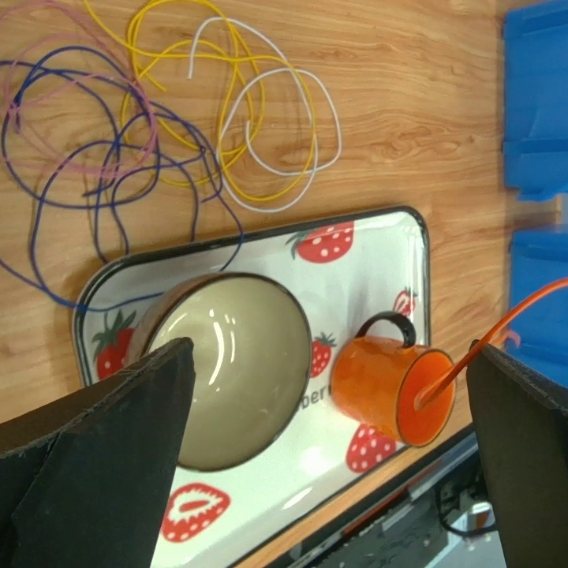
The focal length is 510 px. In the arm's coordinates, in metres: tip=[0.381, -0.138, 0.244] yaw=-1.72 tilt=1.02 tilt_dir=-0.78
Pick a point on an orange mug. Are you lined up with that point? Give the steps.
Orange mug: at (386, 369)
Where the gripper would land if lowered straight down: (83, 287)
Offset right in the image ≈ 0.230 m
Offset up in the image ≈ -0.083 m
Image right, in the arm's axes = (cos(yaw), sin(yaw)) = (cos(-1.72), sin(-1.72)) = (-0.149, -0.989)
Image up, in the arm's axes = (-sin(yaw), cos(yaw)) = (0.989, -0.149)
Move = offset right * image right + offset up * image up = 0.230 * (-0.149, -0.989) + (-0.083) * (0.989, -0.149) = (-0.116, -0.215) m
Goal = tip + move = (0.381, -0.138) + (-0.116, -0.215) = (0.265, -0.353) m
Distance to move = sqrt((-0.116)^2 + (-0.215)^2) = 0.244 m
Lined up (within 0.02 m)? 0.244 >= 0.02, so no
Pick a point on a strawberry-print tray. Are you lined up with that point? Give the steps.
Strawberry-print tray: at (348, 261)
Where the gripper would land if lowered straight down: (83, 287)
Offset right in the image ≈ 0.240 m
Offset up in the image ≈ 0.006 m
Image right, in the arm's axes = (cos(yaw), sin(yaw)) = (cos(-1.72), sin(-1.72)) = (-0.149, -0.989)
Image up, in the arm's axes = (-sin(yaw), cos(yaw)) = (0.989, -0.149)
Move = offset right * image right + offset up * image up = 0.240 * (-0.149, -0.989) + 0.006 * (0.989, -0.149) = (-0.030, -0.238) m
Goal = tip + move = (0.381, -0.138) + (-0.030, -0.238) = (0.351, -0.376) m
Distance to move = sqrt((-0.030)^2 + (-0.238)^2) = 0.240 m
Lined up (within 0.02 m)? 0.240 >= 0.02, so no
